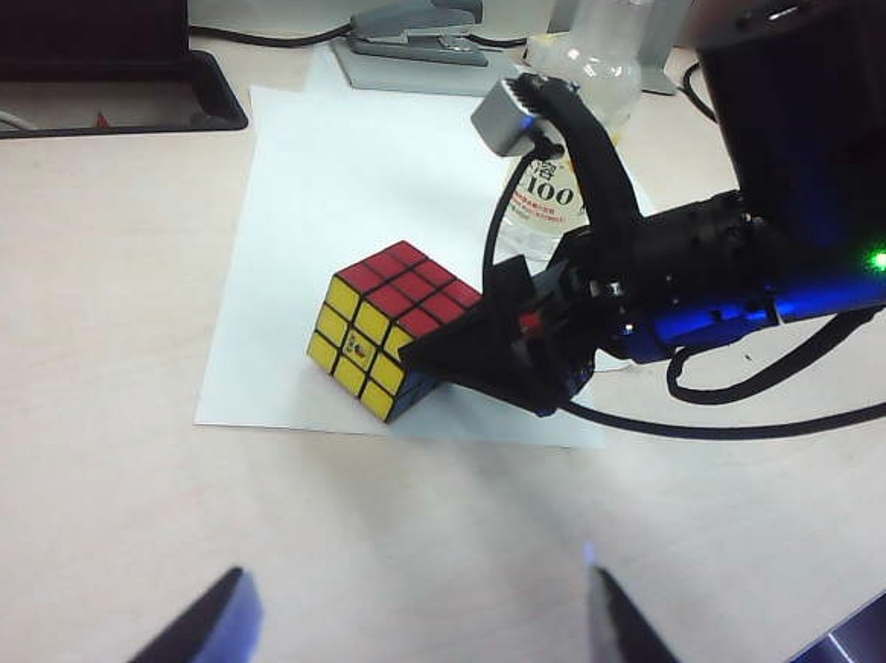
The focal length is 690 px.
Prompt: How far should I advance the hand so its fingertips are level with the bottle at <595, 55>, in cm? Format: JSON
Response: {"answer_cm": 35.6}

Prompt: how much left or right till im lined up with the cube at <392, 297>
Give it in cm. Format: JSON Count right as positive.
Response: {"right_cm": -3.8}

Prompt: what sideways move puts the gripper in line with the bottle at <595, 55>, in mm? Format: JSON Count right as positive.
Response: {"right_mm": 70}

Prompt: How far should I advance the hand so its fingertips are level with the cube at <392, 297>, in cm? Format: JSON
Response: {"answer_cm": 22.5}

